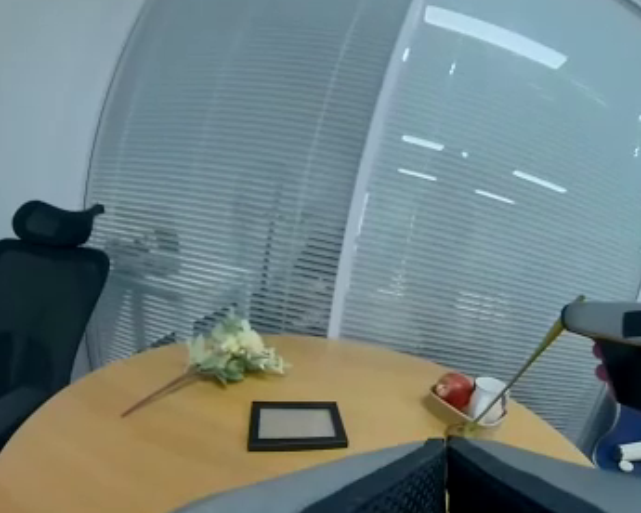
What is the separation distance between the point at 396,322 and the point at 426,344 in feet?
0.393

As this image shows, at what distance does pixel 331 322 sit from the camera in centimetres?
84.3

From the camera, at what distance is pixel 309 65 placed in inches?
32.88

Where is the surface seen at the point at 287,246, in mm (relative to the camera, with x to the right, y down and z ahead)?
(-99, -31, 883)

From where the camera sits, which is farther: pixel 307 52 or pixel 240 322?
pixel 307 52

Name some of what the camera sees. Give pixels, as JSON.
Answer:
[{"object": "spoon", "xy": [534, 357]}]

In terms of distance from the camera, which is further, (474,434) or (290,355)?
(290,355)

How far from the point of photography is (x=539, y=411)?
698mm

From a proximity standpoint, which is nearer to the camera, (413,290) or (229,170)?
(413,290)

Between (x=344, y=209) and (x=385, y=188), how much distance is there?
131mm

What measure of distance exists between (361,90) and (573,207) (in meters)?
0.756

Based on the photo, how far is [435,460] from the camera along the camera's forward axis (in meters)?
0.077

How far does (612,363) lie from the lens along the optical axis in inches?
5.09

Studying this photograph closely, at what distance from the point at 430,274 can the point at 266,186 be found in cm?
55.2

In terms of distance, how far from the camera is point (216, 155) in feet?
3.013

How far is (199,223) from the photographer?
0.947m

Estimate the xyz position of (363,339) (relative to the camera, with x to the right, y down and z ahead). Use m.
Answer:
(0.122, 0.252, 0.839)

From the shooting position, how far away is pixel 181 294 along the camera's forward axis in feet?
3.235
